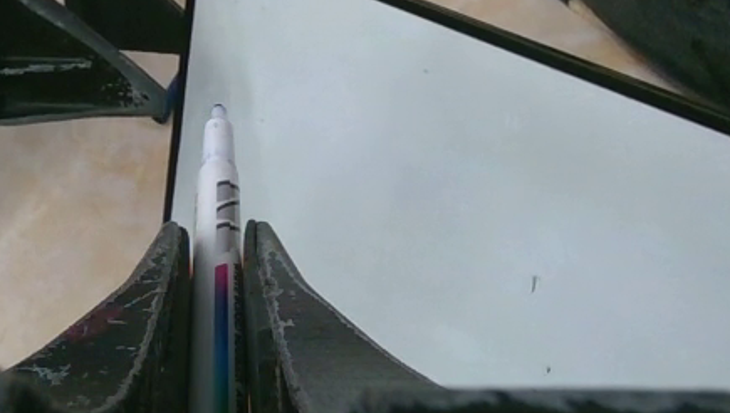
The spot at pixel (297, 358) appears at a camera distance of 3.2 inches.
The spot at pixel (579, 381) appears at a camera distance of 11.5 inches.
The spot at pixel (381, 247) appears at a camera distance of 12.7 inches.
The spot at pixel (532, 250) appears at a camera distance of 11.1 inches.
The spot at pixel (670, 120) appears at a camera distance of 9.4 inches.
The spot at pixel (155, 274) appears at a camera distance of 4.1 inches.
